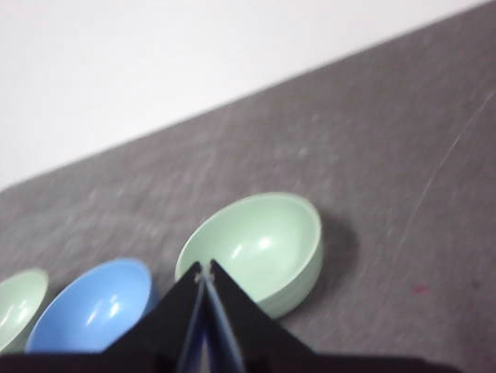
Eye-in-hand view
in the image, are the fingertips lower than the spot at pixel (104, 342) no
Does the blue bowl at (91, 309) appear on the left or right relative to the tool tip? left
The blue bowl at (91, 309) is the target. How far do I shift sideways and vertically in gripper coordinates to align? left 123 millimeters and down 213 millimeters
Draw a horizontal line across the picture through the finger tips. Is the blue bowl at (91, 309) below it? yes
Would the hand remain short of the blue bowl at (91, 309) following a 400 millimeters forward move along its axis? no
